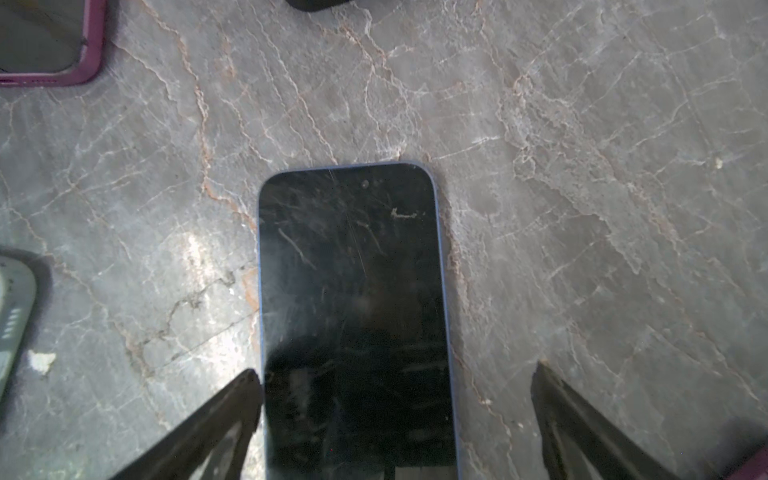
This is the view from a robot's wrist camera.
**Q: fingertip offset to the phone near (358, 399) in gripper frame?**
12 mm left; 11 mm down; 3 mm forward.

